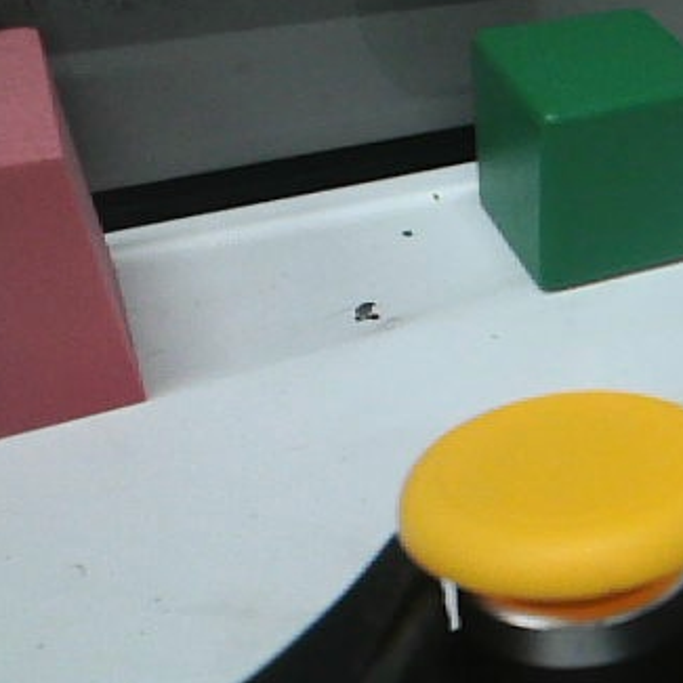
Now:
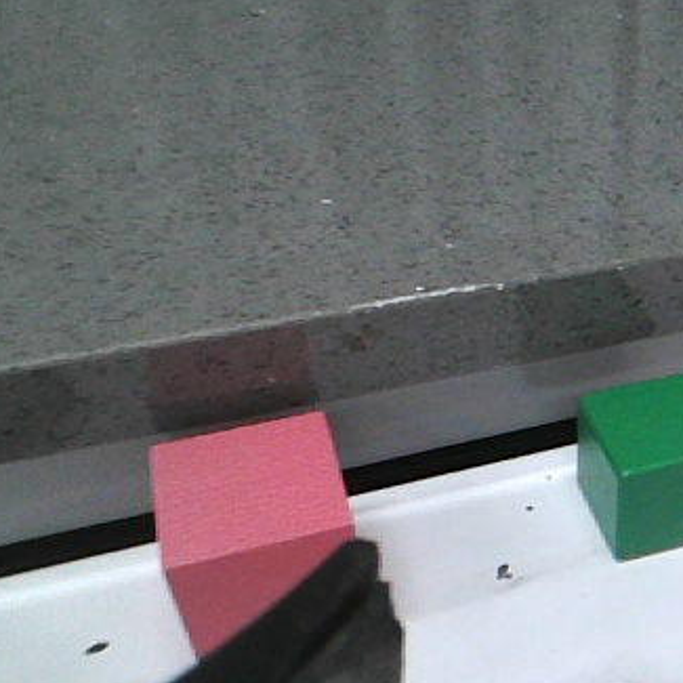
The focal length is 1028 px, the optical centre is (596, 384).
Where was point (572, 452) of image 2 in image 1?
[472, 169]
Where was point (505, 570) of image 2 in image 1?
[368, 309]
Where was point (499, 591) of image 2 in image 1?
[357, 336]
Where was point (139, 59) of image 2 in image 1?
out of view
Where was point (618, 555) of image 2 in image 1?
[545, 284]
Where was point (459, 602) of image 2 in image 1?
[292, 350]
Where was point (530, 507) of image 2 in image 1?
[408, 232]
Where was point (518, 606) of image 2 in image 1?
[387, 353]
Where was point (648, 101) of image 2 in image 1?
out of view
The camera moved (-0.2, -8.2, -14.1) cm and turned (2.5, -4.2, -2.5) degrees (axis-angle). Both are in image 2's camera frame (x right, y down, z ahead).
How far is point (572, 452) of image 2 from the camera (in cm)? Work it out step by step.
Same point in image 1: (472, 169)
Lens distortion: small
Without the rotation = (472, 169) rotated by (-2.5, 4.2, 2.5) degrees = (557, 213)
Parallax in y = 213 - 452 = -239 px
Pixels from centre = 213 - 384 = -171 px
Depth = (focal length * move down - pixels from centre * move ahead) / parallax = (1028 * (-8.2) - (-171) * (-14.1)) / (-239) = (-8429.6 - 2411.1) / (-239) = -10840.7 / (-239) = 45.4 cm
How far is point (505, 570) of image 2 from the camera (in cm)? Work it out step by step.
Same point in image 1: (368, 309)
Lens distortion: small
Without the rotation = (368, 309) rotated by (-2.5, 4.2, 2.5) degrees = (449, 347)
Parallax in y = 347 - 570 = -223 px
Pixels from centre = 347 - 384 = -37 px
Depth = (focal length * move down - pixels from centre * move ahead) / parallax = (1028 * (-8.2) - (-37) * (-14.1)) / (-223) = (-8429.6 - 521.7) / (-223) = -8951.3 / (-223) = 40.1 cm
